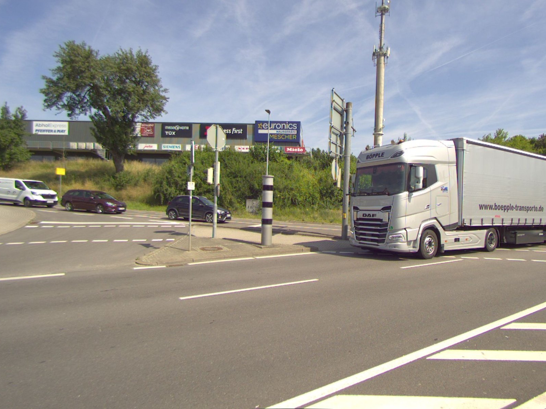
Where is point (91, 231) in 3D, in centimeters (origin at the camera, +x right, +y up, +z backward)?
(-784, -112, -1505)

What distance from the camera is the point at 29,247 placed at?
11199 millimetres

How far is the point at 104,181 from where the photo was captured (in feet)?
116

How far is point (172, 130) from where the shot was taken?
177 feet

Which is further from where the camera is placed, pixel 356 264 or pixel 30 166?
pixel 30 166

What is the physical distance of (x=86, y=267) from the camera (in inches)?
350

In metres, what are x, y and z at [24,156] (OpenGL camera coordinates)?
(-33.03, 6.08, -46.99)

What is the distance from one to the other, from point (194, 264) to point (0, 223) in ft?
40.8

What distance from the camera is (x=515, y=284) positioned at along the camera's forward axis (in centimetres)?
657

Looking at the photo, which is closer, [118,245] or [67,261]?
[67,261]

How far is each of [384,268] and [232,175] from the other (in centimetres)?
2472

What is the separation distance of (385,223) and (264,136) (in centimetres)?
4288

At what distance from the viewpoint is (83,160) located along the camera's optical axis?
1792 inches

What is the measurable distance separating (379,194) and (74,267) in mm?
9176

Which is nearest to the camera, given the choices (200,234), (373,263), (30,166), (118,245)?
(373,263)

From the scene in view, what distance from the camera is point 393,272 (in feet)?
26.2

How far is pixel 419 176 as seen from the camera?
11159 millimetres

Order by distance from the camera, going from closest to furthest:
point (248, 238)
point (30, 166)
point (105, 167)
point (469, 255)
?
point (469, 255) → point (248, 238) → point (105, 167) → point (30, 166)

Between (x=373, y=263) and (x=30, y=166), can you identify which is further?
(x=30, y=166)

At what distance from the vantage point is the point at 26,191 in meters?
25.1

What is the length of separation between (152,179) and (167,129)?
2567 centimetres

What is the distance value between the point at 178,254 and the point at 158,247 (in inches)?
44.6

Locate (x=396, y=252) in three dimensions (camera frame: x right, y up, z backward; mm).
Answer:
(4279, -1601, -11336)
